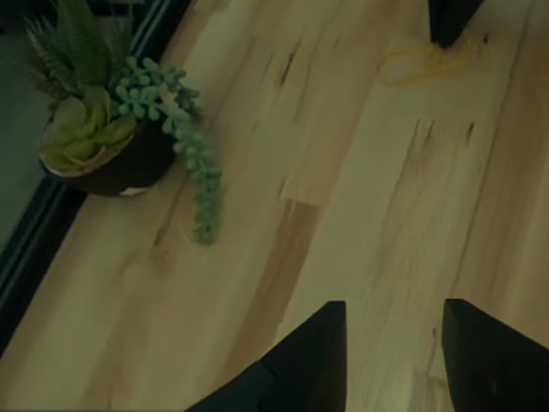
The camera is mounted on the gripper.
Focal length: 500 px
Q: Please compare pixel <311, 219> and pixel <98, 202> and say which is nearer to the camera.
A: pixel <311, 219>
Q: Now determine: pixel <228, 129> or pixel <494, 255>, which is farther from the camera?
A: pixel <228, 129>
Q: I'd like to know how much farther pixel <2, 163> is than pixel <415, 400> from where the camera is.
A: 1888 millimetres
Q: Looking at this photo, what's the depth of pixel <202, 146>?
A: 390 millimetres
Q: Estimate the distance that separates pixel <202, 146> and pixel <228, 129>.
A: 33 millimetres
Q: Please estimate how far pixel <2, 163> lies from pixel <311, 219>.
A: 2110 millimetres
